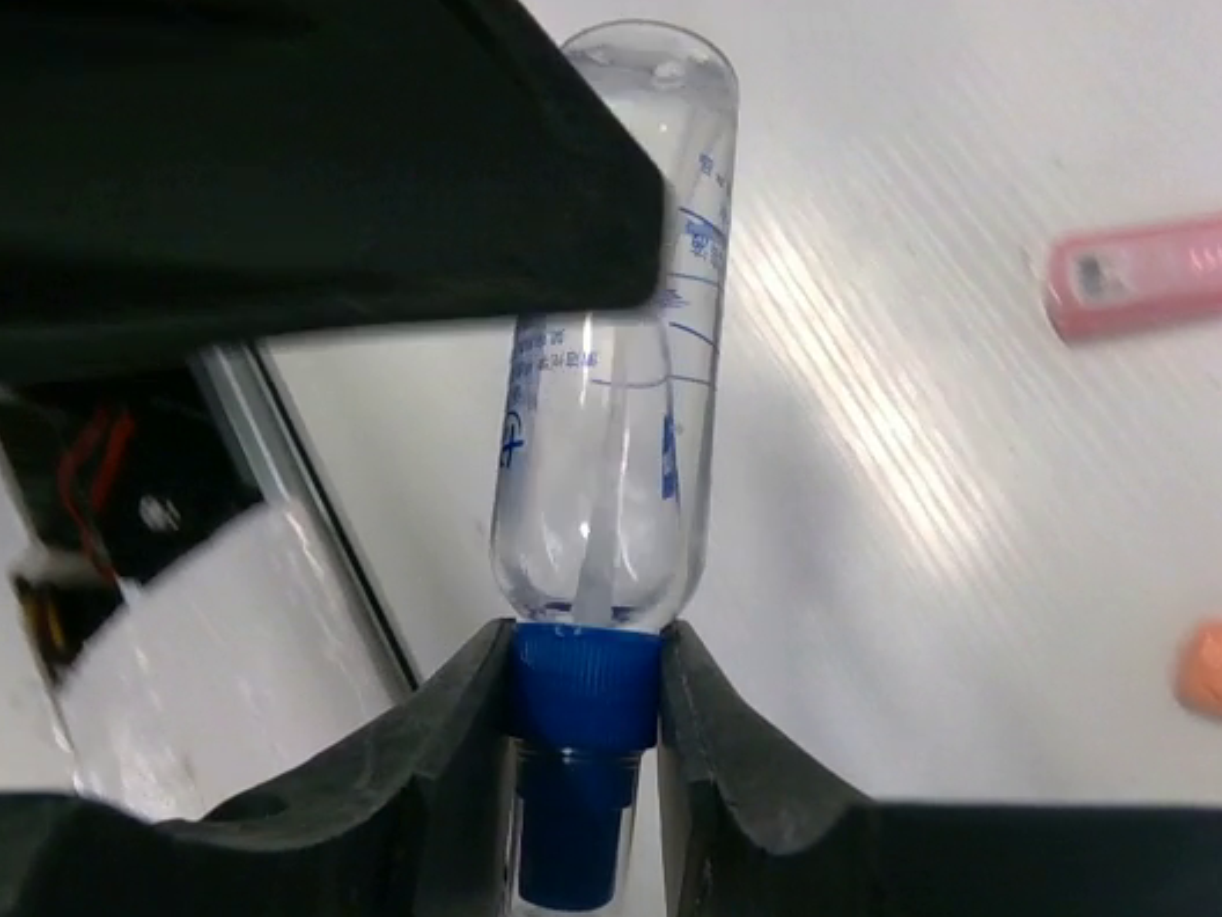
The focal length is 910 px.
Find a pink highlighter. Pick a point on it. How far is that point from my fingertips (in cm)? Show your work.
Where the fingertips would meet: at (586, 640), depth ≈ 14.9 cm
Pink highlighter: at (1119, 281), depth ≈ 24.8 cm
Forward = object depth - fingertip depth = 24.8 - 14.9 = 9.9 cm
Right of the fingertips ≈ 14.3 cm
Down from the fingertips ≈ -8.6 cm
Straight-line distance = sqrt(forward^2 + right^2 + down^2) = sqrt(9.9^2 + 14.3^2 + (-8.6)^2) = 19.4 cm
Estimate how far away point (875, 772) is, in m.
0.27
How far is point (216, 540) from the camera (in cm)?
35.0
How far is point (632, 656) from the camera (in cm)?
12.1
